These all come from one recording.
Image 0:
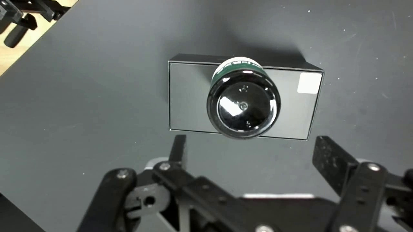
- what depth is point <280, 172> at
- approx. 0.448 m
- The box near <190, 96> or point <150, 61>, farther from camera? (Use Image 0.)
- point <150, 61>
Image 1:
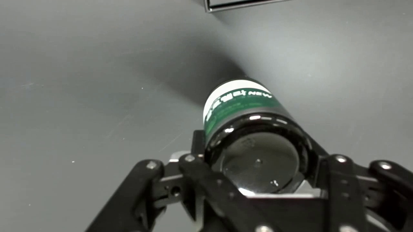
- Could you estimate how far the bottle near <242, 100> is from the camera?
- approx. 0.147 m
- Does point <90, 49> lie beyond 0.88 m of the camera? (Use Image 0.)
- no
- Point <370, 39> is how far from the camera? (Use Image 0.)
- approx. 0.348 m
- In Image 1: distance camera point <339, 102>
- approx. 0.267 m
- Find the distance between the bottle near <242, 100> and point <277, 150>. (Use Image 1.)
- approx. 0.038 m
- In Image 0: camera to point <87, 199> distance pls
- approx. 0.503 m
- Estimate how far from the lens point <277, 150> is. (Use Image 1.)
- approx. 0.131 m
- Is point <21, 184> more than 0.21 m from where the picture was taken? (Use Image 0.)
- yes
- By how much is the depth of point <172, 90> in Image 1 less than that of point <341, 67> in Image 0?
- 0.107 m
